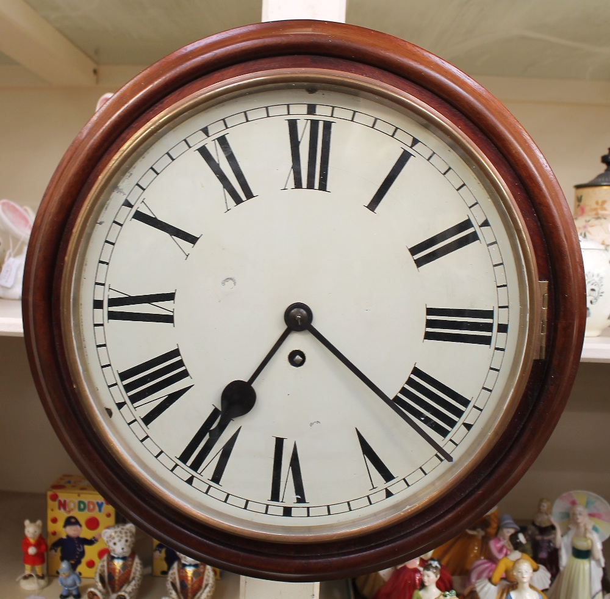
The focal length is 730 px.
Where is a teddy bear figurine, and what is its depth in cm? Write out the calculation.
Location: (33, 557)
Opposite edges: (33, 522), (33, 590)
Size in pixels = 590 - 522 = 68 px
Physical size ≈ 7.1 cm
Distance = focal length * physical size / size in pixels = 730 * 7.1 / 68 = 76.2 cm
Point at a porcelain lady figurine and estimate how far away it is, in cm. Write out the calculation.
Location: (545, 538)
Opposite edges: (541, 499), (551, 580)
Size in pixels = sqrt((551 - 541)^2 + (580 - 499)^2) = 82 px
Physical size ≈ 8.7 cm
Distance = focal length * physical size / size in pixels = 730 * 8.7 / 82 = 77.5 cm
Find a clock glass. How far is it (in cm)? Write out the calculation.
Location: (301, 303)
Opposite edges: (63, 303), (531, 303)
Size in pixels = 531 - 63 = 468 px
Physical size ≈ 33.4 cm
Distance = focal length * physical size / size in pixels = 730 * 33.4 / 468 = 52.1 cm
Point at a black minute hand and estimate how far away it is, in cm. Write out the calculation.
Location: (376, 391)
Opposite edges: (307, 326), (452, 460)
Size in pixels = sqrt((452 - 307)^2 + (460 - 326)^2) = 197 px
Physical size ≈ 14.2 cm
Distance = focal length * physical size / size in pixels = 730 * 14.2 / 197 = 52.6 cm
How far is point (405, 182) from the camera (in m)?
0.512
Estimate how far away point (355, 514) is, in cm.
52.4
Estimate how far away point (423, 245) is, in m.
0.514
